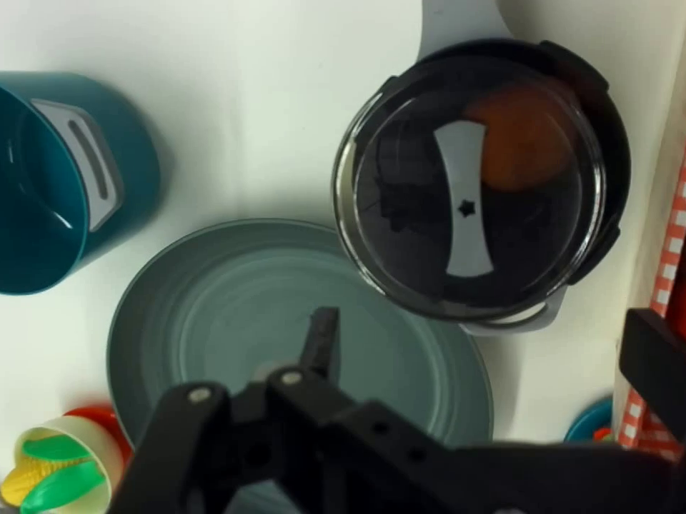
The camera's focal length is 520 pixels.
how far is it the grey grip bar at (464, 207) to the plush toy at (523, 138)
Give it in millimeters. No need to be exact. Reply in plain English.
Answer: From the grey grip bar at (464, 207) to the plush toy at (523, 138) it is 36 mm.
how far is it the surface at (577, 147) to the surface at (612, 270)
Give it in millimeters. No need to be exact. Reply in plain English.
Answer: From the surface at (577, 147) to the surface at (612, 270) it is 126 mm.
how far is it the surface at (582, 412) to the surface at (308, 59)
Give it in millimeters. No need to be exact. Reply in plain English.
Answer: From the surface at (582, 412) to the surface at (308, 59) it is 281 mm.
